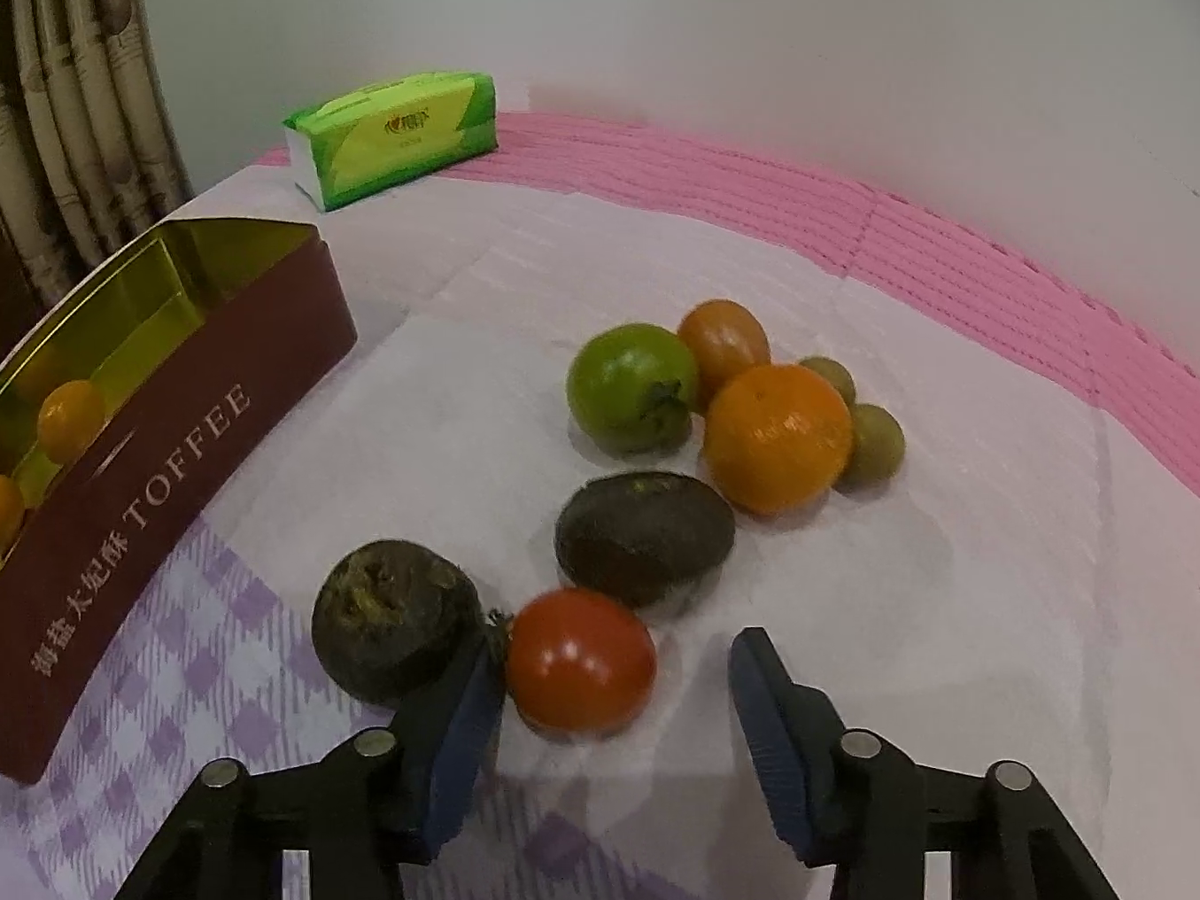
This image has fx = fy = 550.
> Would a robot that believes the green tomato near (631, 389) is further right than the dark fruit near (392, 619) in this view be mistaken?
no
> Splitting the picture with one vertical line so the dark fruit near (392, 619) and the red tomato near (583, 659) land on different sides, which side gets the red tomato near (583, 659): left or right?
right
